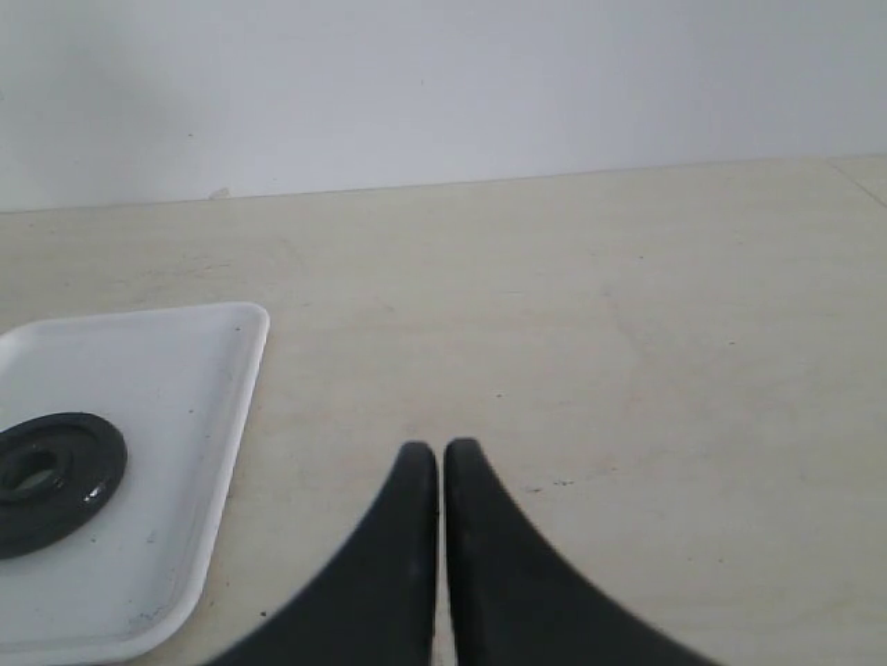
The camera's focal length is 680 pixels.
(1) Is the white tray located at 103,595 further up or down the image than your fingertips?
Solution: down
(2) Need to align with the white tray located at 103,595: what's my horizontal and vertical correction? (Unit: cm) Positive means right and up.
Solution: -15.0, -16.0
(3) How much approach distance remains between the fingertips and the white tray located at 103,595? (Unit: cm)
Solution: 14.6
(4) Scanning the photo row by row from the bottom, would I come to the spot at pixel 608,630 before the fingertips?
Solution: yes
